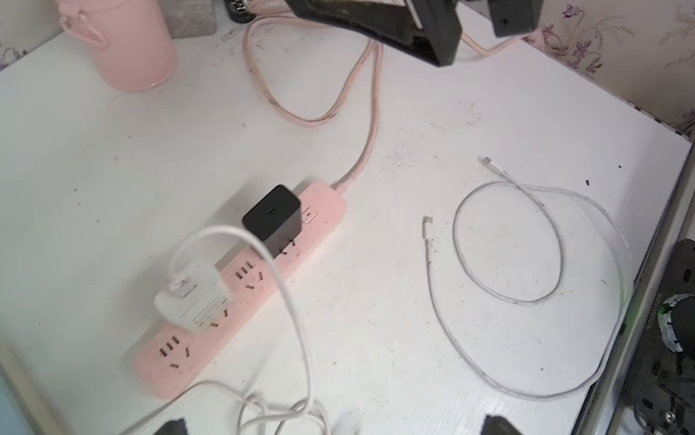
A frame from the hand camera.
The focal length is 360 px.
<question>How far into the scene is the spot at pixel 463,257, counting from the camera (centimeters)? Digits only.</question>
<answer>38.3</answer>
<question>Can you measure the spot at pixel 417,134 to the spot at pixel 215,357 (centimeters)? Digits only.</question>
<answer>31.8</answer>
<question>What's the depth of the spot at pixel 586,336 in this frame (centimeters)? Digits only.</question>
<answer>36.6</answer>
